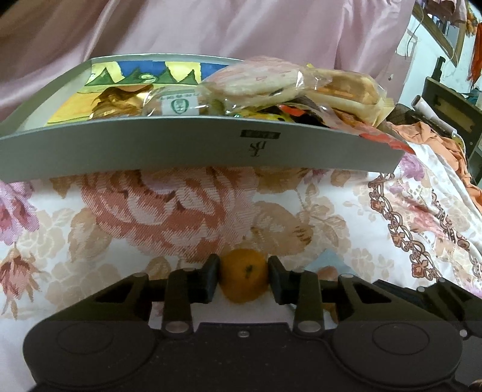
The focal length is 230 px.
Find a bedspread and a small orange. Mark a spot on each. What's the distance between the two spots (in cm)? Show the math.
Bedspread: pixel (72, 236), depth: about 13.9 cm
Small orange: pixel (243, 271), depth: about 13.0 cm
Difference in the image plane: about 13.6 cm
Depth difference = 13.9 - 13.0 = 0.9 cm
Total distance = sqrt(difference in the image plane^2 + depth difference^2) = sqrt(13.6^2 + 0.9^2) = 13.6 cm
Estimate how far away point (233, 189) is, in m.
0.19
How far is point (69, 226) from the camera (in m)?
0.14
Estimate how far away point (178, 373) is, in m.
0.04
